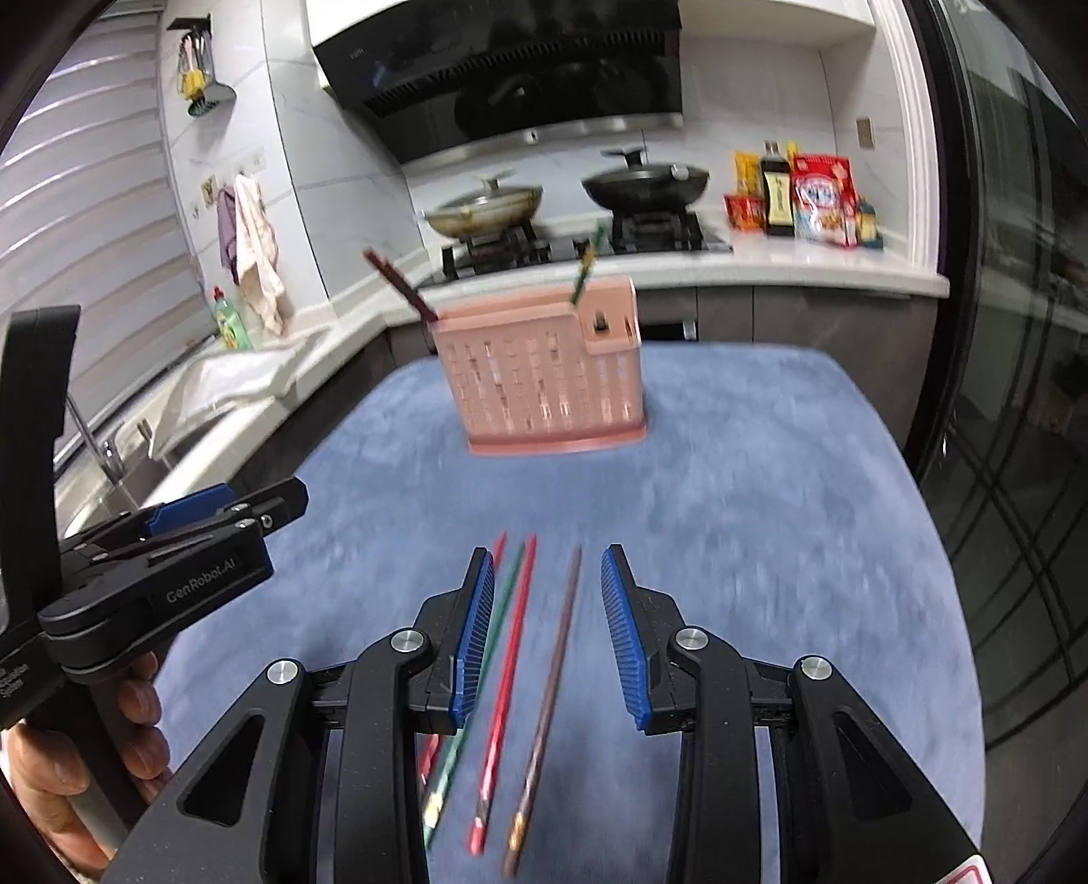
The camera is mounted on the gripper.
Operator: Let's figure out how wide the pink perforated plastic utensil holder is. Report lengths in m. Reply in plain English.
Robot: It measures about 0.181 m.
Operator: Which is farther from the spot the photo was taken from, the blue plush mat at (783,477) or the slender brown chopstick at (552,687)? Reply in plain English.
Robot: The blue plush mat sits farther back.
Operator: What's the range from the camera to the red chopstick at (507,681), in m? Reply in plain English.
Robot: I'd estimate 0.238 m.
